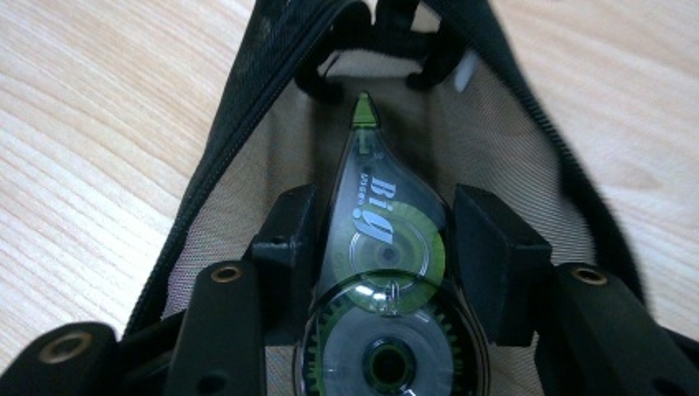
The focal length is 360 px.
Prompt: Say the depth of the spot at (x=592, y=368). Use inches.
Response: approx. 2.0in

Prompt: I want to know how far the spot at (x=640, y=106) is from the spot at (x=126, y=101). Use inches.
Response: approx. 9.0in

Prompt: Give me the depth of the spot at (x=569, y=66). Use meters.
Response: approx. 0.156m

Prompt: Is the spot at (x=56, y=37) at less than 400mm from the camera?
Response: yes

